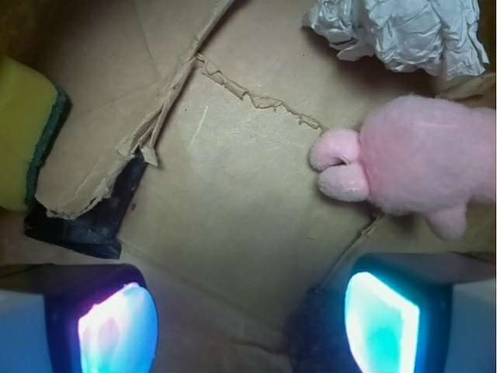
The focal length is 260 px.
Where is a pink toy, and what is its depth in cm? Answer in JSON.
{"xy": [418, 158], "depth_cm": 7.7}
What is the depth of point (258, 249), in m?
0.121
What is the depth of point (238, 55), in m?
0.113
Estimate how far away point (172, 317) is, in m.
0.128
